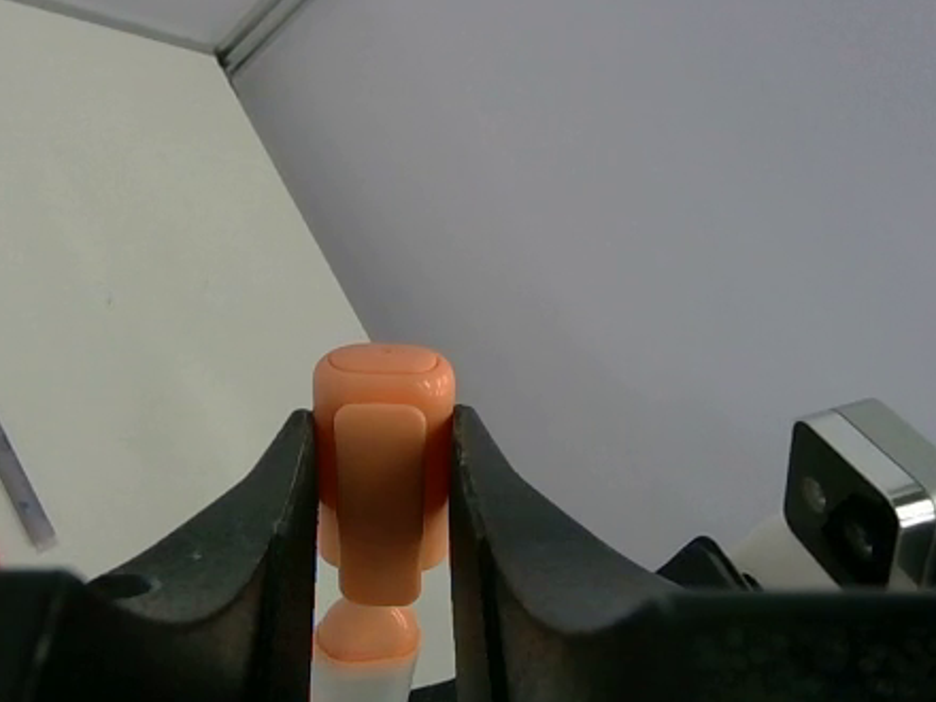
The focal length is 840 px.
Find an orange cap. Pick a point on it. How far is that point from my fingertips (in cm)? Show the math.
Where the fingertips would meet: pixel (381, 426), depth ≈ 14.9 cm
Orange cap: pixel (381, 394), depth ≈ 13.4 cm
Ahead = object depth - fingertip depth = 13.4 - 14.9 = -1.5 cm
Right of the fingertips ≈ 0.0 cm
Down from the fingertips ≈ -0.7 cm
Distance = √(ahead² + right² + down²) = √((-1.5)² + 0.0² + (-0.7)²) = 1.7 cm
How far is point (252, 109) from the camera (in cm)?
93.7
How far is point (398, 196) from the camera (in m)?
0.857
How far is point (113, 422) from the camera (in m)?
0.518
